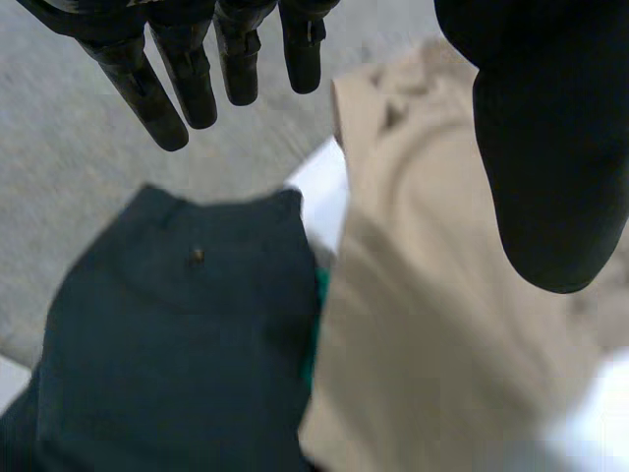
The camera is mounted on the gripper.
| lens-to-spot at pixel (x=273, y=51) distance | 63.0 cm. |
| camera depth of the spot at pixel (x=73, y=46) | 51.7 cm. |
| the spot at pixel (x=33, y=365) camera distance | 61.4 cm. |
